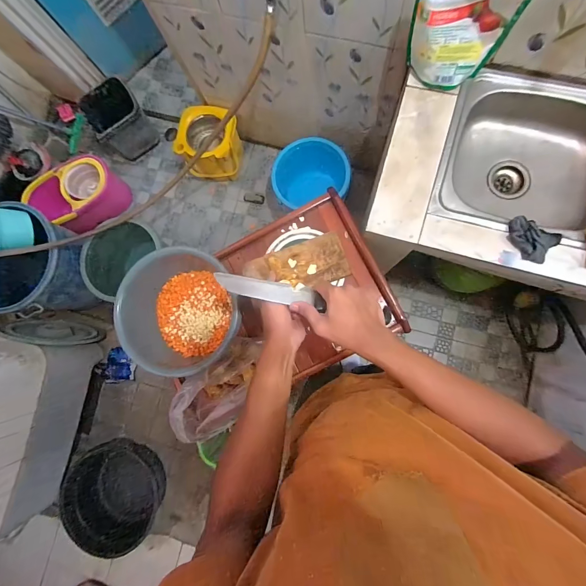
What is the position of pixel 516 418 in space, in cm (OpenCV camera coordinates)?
(24.6, 13.8, 33.6)

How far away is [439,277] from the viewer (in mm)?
1378

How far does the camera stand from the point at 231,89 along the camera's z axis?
1.17m

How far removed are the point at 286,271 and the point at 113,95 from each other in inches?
61.91

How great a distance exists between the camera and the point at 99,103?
4.834 feet

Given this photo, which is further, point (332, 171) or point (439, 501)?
point (332, 171)

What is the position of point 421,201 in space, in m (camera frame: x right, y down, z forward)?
(0.319, -0.228, 0.762)

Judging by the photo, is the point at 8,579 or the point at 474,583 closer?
the point at 474,583

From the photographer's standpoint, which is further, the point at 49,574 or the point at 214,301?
the point at 49,574

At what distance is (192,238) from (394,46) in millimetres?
1120

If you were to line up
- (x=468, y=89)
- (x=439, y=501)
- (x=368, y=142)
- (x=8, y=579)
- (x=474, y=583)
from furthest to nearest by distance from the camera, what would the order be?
(x=8, y=579), (x=368, y=142), (x=468, y=89), (x=439, y=501), (x=474, y=583)

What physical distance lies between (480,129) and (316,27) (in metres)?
0.51

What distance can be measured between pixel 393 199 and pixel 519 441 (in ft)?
1.93

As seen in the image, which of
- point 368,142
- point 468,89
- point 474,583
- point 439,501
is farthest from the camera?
point 368,142

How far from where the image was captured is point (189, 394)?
0.69 meters

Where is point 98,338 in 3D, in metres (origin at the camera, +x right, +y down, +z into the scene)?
(-0.854, 0.198, 1.364)

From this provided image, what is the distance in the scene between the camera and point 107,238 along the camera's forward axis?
1.28m

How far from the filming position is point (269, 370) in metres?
0.43

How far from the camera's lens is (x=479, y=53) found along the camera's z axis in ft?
2.27

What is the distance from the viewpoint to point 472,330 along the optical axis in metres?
1.34

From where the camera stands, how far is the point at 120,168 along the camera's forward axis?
64.76 inches

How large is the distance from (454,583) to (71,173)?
1.81m

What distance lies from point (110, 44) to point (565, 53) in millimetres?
1790
